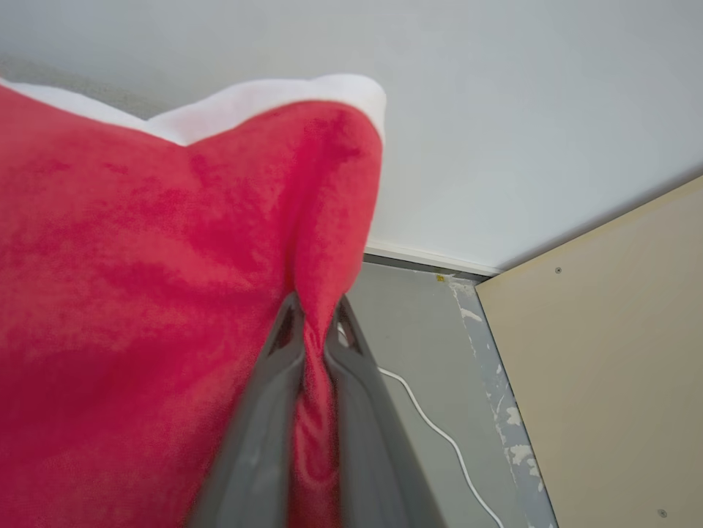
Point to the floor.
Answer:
(415, 331)

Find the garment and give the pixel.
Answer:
(77, 293)

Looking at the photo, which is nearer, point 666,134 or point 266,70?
point 266,70

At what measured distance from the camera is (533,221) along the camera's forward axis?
2.180 feet

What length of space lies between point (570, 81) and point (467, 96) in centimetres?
12.1

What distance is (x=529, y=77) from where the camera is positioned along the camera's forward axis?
1.353 feet

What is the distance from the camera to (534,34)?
0.37 metres

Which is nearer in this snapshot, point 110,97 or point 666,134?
point 110,97

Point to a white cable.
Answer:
(436, 429)

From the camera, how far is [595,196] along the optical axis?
63.4cm

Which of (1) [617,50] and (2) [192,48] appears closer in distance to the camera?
(2) [192,48]

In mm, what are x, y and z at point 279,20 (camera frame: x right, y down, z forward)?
(-62, -207, 313)

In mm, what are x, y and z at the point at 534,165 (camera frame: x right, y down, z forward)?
(259, -139, 533)

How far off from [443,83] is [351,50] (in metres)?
0.11

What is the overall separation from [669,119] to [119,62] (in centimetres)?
66.7

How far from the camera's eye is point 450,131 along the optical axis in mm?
455

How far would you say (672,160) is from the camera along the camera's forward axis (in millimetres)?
586

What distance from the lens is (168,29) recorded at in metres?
0.30

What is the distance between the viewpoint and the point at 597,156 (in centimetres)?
54.6

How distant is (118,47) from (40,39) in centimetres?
6.0
